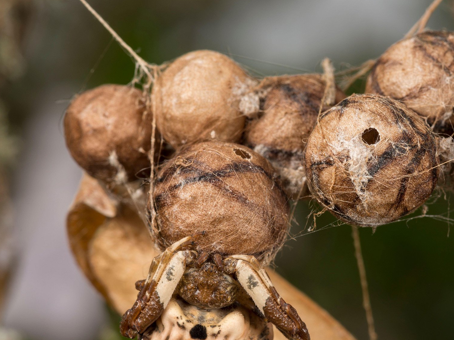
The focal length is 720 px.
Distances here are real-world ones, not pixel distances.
What's the length of the vector from the spot at (385, 162) to the spot at (96, 102)? Answer in a sentence.
The distance of the spot at (385, 162) from the spot at (96, 102) is about 3.2 cm.
From the camera, how far is the spider located at (210, 290)? Answer in a sentence.
From the lens, the spider located at (210, 290) is about 6.5 cm away.
Work out how far the cluster of egg sacs is from the camera's viewpoint. Answer in a sentence.
Relative to the camera, the cluster of egg sacs sits at a depth of 6.3 cm.
Depth to the spot at (96, 102), please. Answer in a sentence.
The z-distance from the camera to the spot at (96, 102) is 7.5 cm.
From this vantage point, how far off is the spot at (244, 107)? Answer in a sentence.
The photo places the spot at (244, 107) at a depth of 7.3 cm.
Determine whether the spot at (385, 162) is positioned at a distance of less than 4.2 cm from the camera. True or false?
False
How far does the camera sit from the spot at (78, 224)? Answer in a sentence.
Relative to the camera, the spot at (78, 224) sits at a depth of 8.5 cm.
